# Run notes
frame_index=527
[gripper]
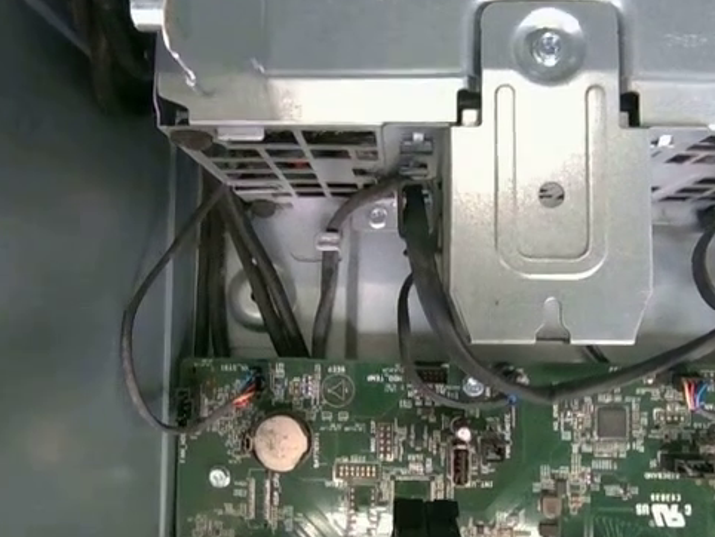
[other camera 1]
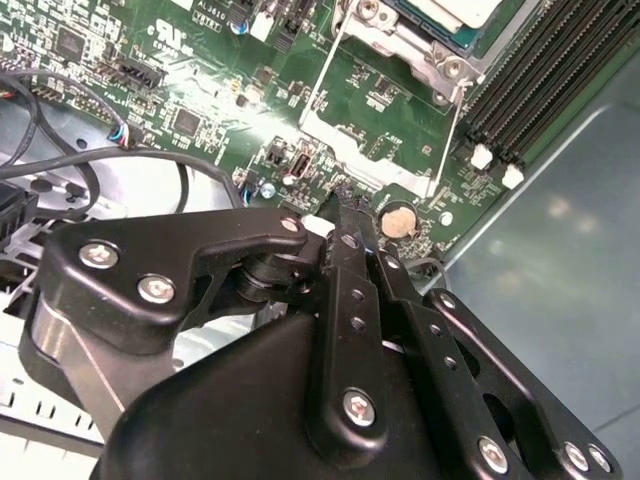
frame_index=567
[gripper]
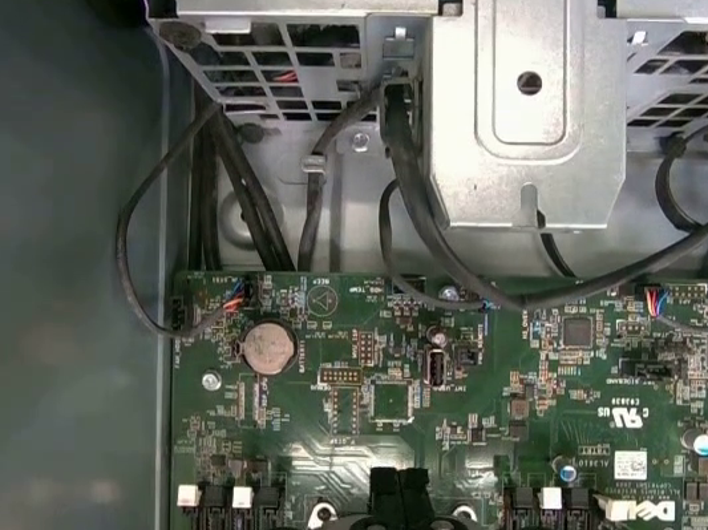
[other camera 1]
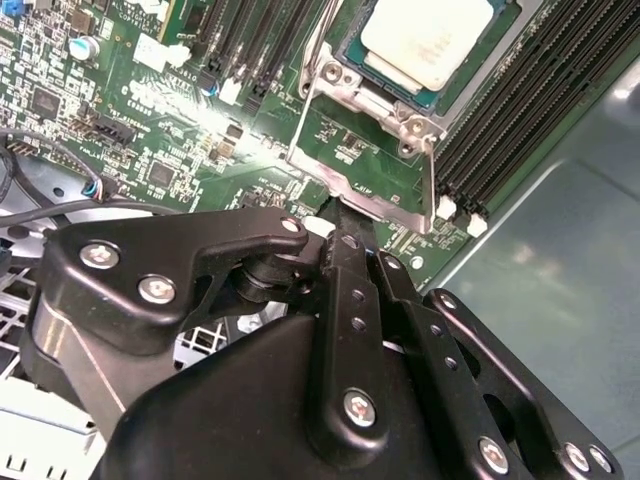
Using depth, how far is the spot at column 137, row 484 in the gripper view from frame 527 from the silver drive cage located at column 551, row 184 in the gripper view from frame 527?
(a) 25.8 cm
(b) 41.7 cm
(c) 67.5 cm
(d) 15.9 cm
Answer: (d)
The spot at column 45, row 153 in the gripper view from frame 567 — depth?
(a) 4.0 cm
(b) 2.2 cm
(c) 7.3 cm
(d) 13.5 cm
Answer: (d)
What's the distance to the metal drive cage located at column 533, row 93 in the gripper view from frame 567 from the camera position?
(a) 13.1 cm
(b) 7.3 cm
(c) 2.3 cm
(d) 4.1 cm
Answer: (a)
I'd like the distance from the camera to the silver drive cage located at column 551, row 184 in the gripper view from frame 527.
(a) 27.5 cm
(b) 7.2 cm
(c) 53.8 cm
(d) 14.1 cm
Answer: (d)
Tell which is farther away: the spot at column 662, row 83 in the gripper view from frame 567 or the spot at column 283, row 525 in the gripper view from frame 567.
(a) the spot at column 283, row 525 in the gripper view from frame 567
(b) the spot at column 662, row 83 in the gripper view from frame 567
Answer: (a)
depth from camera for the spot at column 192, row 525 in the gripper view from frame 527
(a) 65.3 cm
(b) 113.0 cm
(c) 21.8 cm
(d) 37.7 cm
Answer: (c)
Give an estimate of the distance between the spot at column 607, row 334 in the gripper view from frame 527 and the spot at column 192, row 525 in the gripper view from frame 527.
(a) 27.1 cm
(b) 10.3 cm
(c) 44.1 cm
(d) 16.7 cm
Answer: (d)
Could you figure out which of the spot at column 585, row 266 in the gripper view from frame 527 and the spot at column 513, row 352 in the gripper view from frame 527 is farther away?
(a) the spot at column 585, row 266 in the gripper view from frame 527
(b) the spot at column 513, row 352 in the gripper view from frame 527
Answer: (b)
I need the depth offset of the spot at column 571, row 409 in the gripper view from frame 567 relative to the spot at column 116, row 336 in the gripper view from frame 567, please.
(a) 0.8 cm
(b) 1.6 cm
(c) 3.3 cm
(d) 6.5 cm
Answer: (c)
